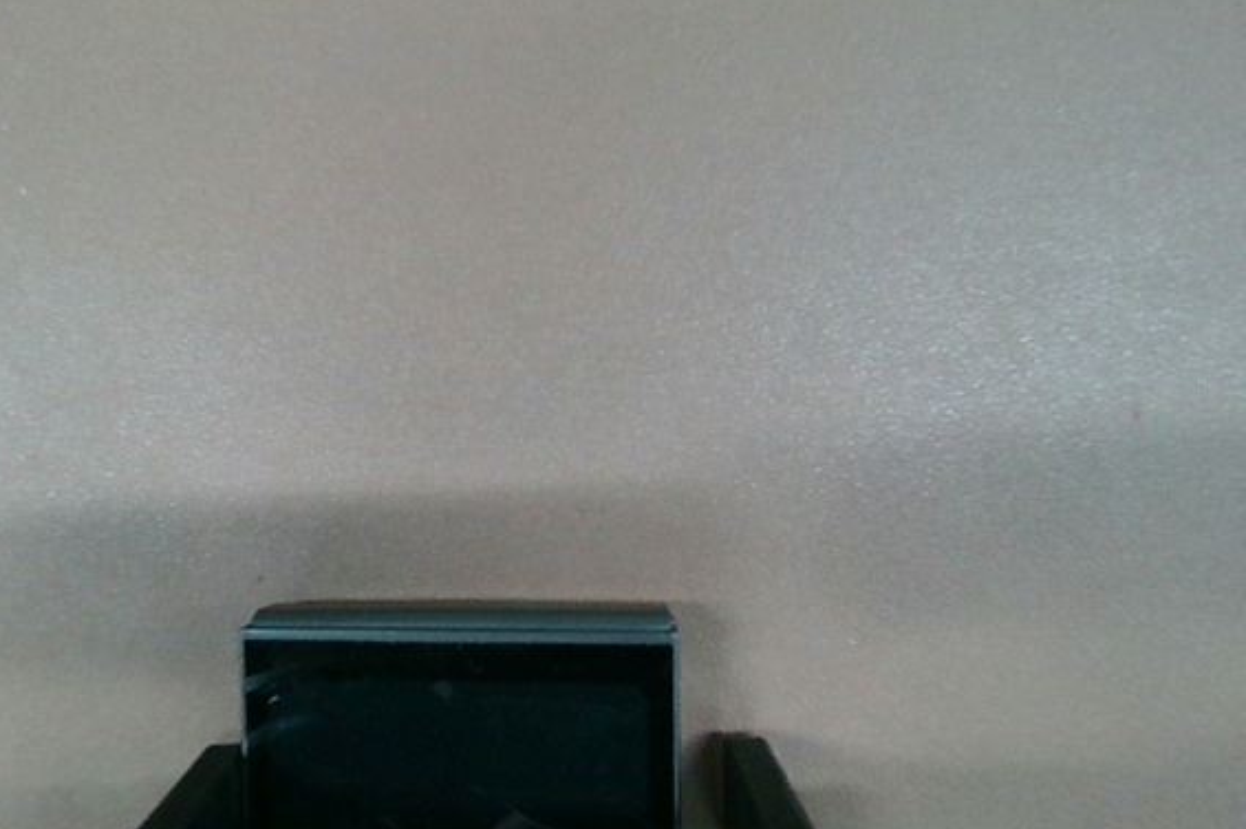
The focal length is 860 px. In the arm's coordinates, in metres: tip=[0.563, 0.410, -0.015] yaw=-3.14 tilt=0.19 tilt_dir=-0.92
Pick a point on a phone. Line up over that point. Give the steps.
Phone: pixel (457, 790)
Where the gripper would land: (489, 761)
Offset right in the image ≈ 0.000 m
Offset up in the image ≈ 0.005 m (measured parallel to the ground, though from here the point appears below the landing spot)
Image right, in the arm's axes = (cos(yaw), sin(yaw)) = (cos(-3.14), sin(-3.14)) = (-1.000, -0.002)
Image up, in the arm's axes = (-sin(yaw), cos(yaw)) = (0.002, -1.000)
Move = offset right × image right + offset up × image up = 0.000 × (-1.000, -0.002) + 0.005 × (0.002, -1.000) = (0.000, -0.005) m
New position = tip + move = (0.563, 0.410) + (0.000, -0.005) = (0.563, 0.405) m
Distance to move = √(0.000² + (-0.005)²) = 0.005 m
Lined up before moving (within 0.02 m)? 0.005 < 0.02, so yes
